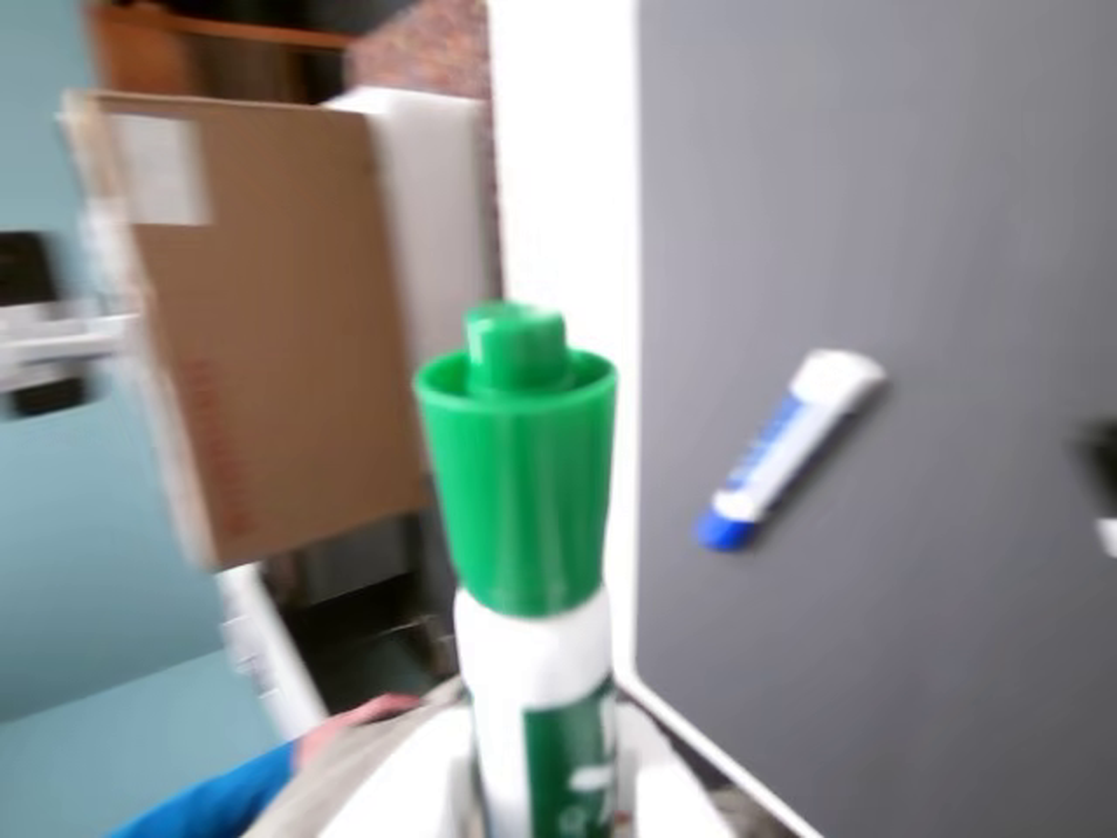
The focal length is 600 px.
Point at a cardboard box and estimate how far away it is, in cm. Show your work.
Pixel: (241, 213)
Edges: (211, 102), (329, 535)
Span in the image = √((329 − 211)² + (535 − 102)²) = 449 px
True span ≈ 42.1 cm
Depth = focal length × true span ÷ span in the image = 600 × 42.1 ÷ 449 = 56.3 cm
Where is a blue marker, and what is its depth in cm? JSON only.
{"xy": [831, 383], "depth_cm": 23.6}
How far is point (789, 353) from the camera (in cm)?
26.5
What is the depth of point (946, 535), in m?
0.228
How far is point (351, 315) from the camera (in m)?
0.626
